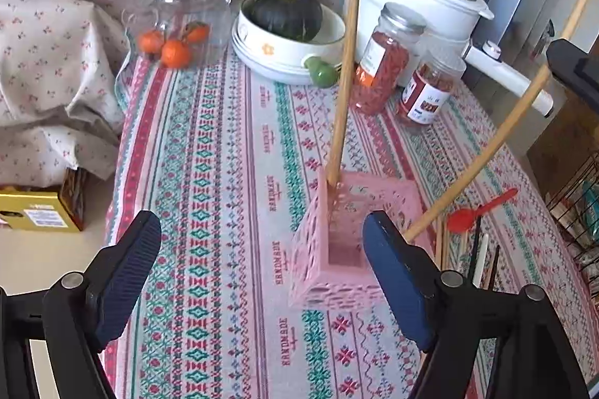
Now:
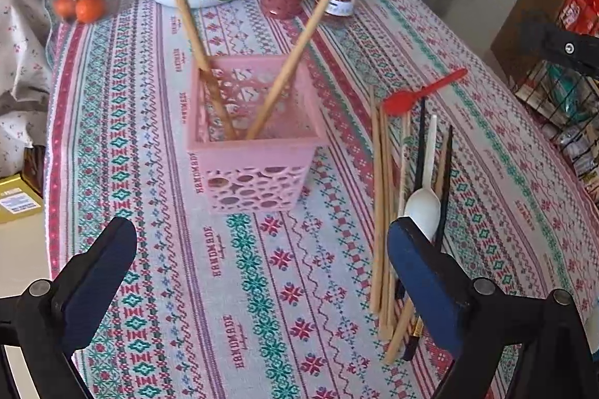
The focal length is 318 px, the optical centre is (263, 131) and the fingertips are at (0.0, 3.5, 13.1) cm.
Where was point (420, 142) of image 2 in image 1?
[472, 260]
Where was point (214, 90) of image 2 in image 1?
[330, 201]
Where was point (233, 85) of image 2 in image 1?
[345, 197]
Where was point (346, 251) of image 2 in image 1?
[400, 353]
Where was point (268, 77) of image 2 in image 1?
[378, 196]
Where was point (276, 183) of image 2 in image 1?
[366, 295]
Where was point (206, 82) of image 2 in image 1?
[329, 195]
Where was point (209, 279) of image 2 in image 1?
[278, 367]
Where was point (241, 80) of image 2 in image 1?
[354, 195]
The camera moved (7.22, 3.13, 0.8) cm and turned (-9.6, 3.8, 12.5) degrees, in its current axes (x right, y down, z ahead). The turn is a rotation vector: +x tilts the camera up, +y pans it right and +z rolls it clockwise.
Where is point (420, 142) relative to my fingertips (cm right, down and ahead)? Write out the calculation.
In image 1: (472, 260)
Lens distortion: too large to triangulate
Estimated depth ≈ 30.1 cm
Right of the camera ≈ 16.3 cm
Down from the camera ≈ 1.2 cm
Offset = (right, down, depth) - fingertips = (16.3, 1.2, 30.1) - (0.0, 3.5, 13.1) = (16.3, -2.3, 17.0) cm
Would closing now pinch that exact spot? no
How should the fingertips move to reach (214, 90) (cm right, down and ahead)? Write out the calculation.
In image 1: (330, 201)
Lens distortion: small
Corrected for the turn = (330, 201) rotated by (9.6, -3.8, -12.5) degrees = (315, 133)
Shift in x = 315 - 214 = 101 px
Pixels from centre = 315 - 263 = 52 px
Depth = (focal length * move right - pixels from centre * move ahead) / shift = (318 * 7.22 - 52 * 0.8) / 101 = (2295.96 - 41.6) / 101 = 2254.36 / 101 = 22.3 cm
Right of the camera ≈ -3.6 cm
Down from the camera ≈ -3.0 cm
Offset = (right, down, depth) - fingertips = (-3.6, -3.0, 22.3) - (0.0, 3.5, 13.1) = (-3.6, -6.5, 9.2) cm
Would closing now pinch that exact spot? no
